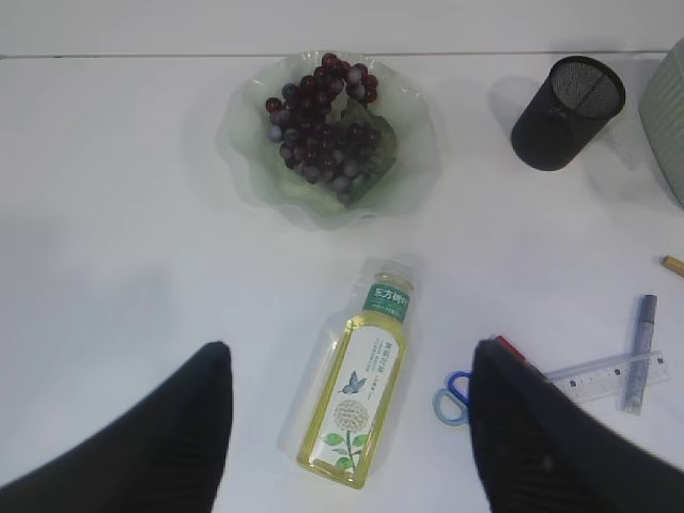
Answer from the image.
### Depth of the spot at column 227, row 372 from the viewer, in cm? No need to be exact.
11 cm.

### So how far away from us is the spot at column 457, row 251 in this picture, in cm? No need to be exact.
57 cm.

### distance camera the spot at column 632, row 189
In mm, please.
630 mm.

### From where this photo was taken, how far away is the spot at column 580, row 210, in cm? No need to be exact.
61 cm.

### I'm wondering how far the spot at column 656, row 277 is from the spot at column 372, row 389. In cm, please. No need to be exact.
36 cm.

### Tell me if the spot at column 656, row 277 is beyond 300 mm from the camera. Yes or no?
Yes.

